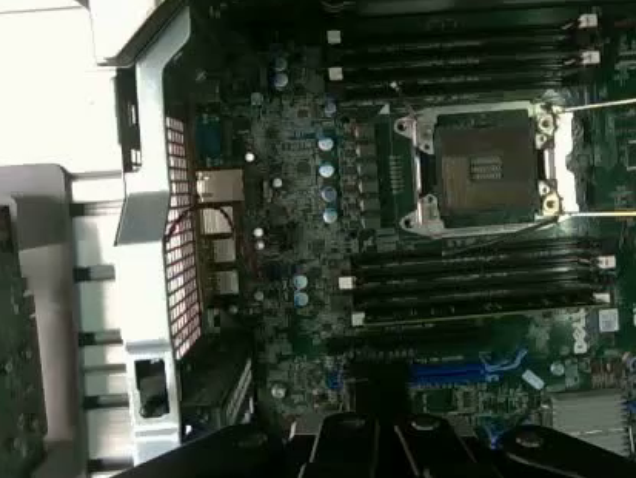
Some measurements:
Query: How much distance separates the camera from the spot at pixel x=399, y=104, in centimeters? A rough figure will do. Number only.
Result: 34
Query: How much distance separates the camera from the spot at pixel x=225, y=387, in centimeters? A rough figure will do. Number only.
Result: 28
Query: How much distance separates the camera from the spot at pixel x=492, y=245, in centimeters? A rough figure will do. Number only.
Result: 35
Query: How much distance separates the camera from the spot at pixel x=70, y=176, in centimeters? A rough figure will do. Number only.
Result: 37
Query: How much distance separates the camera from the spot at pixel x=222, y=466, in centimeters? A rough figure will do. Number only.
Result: 10
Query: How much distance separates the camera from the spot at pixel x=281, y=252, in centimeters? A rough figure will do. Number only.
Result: 35
